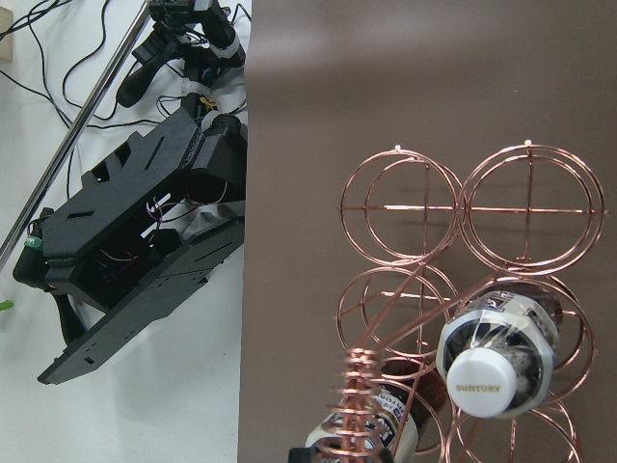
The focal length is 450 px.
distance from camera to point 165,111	66 centimeters
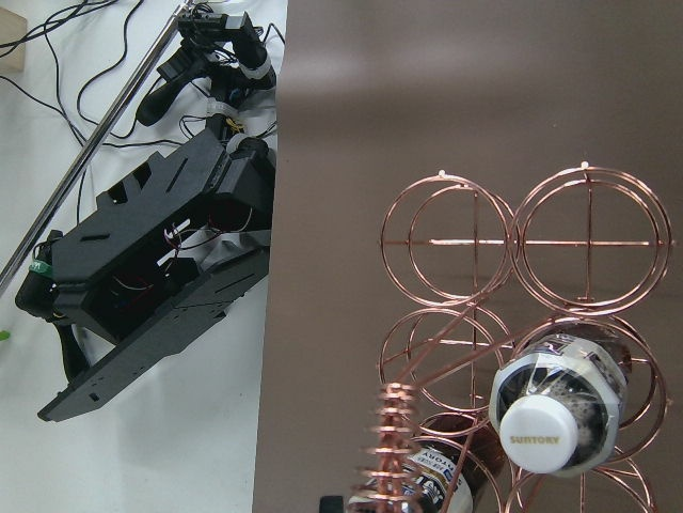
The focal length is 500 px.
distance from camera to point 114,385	68 centimeters
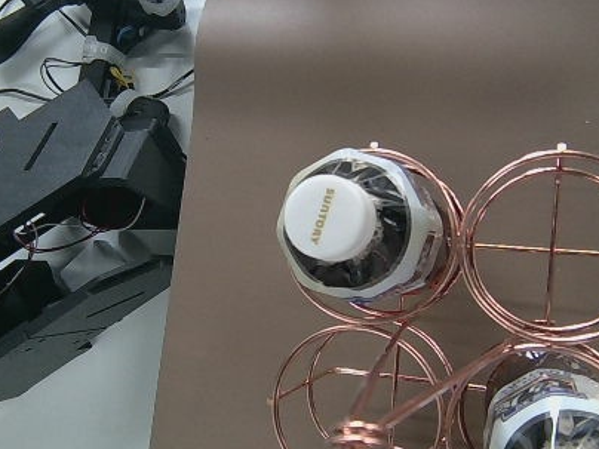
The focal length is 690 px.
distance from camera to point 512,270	48 centimeters
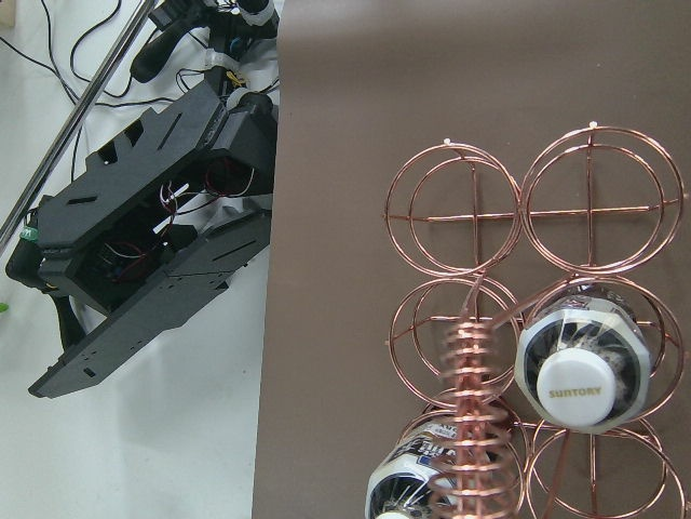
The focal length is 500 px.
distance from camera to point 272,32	60 centimeters
